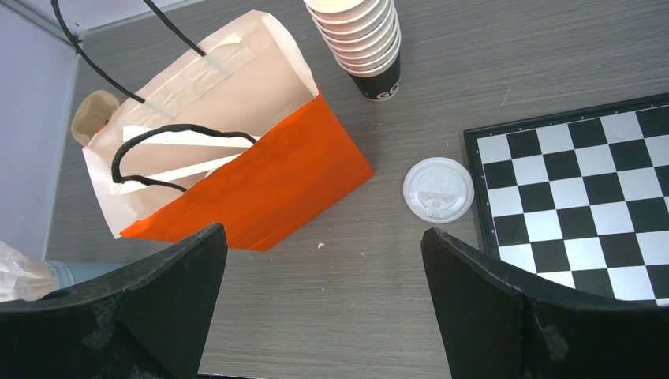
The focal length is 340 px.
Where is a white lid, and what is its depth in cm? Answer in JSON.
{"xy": [438, 181], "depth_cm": 47.0}
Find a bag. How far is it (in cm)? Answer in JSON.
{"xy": [235, 92], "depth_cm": 37.5}
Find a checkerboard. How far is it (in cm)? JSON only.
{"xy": [569, 169], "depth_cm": 41.4}
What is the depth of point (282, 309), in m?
0.509
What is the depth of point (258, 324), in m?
0.515
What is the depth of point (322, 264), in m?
0.505
